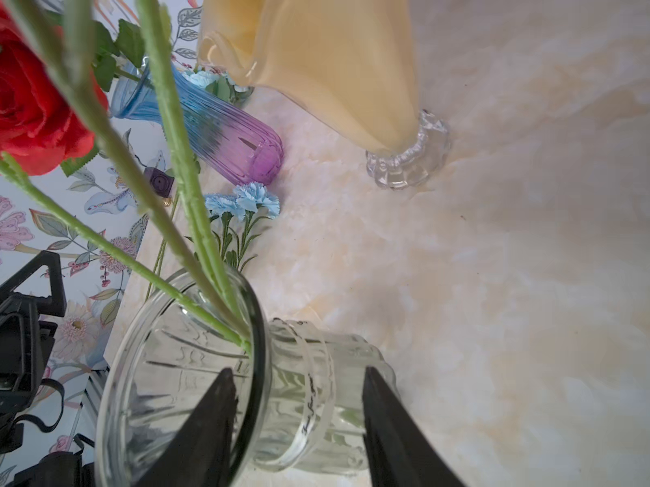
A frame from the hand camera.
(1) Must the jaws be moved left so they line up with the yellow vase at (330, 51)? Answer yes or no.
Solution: no
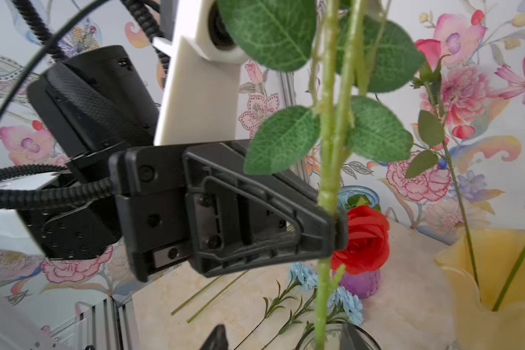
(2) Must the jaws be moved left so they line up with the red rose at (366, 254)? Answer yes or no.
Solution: no
